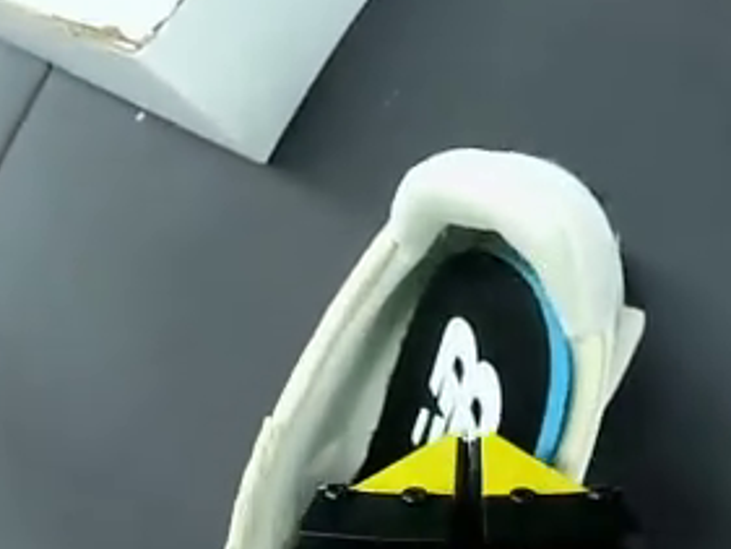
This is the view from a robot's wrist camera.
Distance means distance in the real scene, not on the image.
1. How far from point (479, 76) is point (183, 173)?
Around 152 mm, point to point.
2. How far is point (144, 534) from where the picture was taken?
I'd say 243 mm.
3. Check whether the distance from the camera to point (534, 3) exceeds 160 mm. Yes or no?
Yes.
